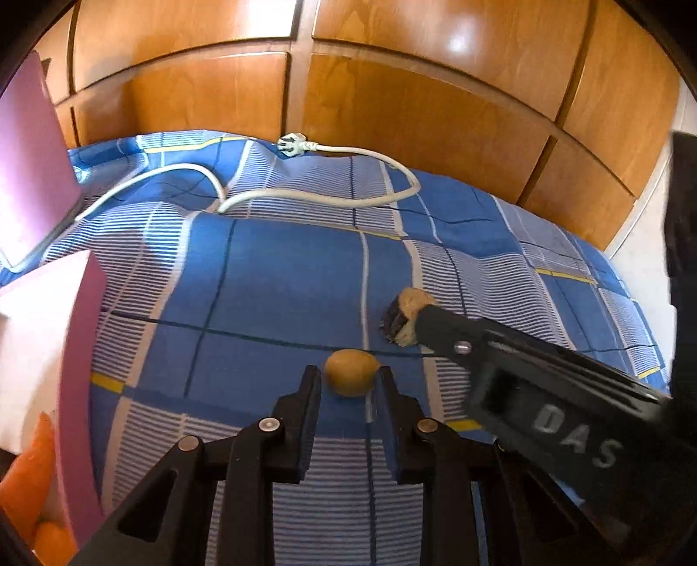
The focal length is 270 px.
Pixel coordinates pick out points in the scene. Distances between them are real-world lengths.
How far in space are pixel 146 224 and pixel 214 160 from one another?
15.0 cm

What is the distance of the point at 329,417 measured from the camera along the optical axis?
4.99 inches

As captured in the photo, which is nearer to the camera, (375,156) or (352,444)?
(352,444)

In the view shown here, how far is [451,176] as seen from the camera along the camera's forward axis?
0.344m

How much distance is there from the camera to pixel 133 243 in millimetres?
160

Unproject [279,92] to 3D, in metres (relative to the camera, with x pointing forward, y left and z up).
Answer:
(0.245, 0.082, 0.259)

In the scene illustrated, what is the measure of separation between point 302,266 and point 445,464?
0.148 metres

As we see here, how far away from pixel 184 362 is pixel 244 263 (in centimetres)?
7.7

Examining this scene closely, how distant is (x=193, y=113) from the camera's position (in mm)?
243

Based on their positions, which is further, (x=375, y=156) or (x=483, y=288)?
(x=375, y=156)

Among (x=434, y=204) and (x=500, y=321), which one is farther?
(x=434, y=204)

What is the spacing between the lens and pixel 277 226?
0.187 metres

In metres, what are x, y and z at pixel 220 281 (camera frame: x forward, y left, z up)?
(0.164, 0.083, 0.015)

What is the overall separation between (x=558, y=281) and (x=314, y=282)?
28.6cm

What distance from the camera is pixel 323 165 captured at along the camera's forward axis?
0.269 metres

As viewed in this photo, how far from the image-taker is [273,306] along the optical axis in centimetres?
16.1

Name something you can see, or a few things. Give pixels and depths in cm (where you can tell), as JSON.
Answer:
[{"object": "carrot", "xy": [26, 470]}, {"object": "pink tray", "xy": [83, 348]}, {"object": "blue checked cloth", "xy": [270, 279], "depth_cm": 17.0}, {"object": "small round yellow-brown fruit", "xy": [351, 378], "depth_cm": 11.8}]

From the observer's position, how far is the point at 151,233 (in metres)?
0.162
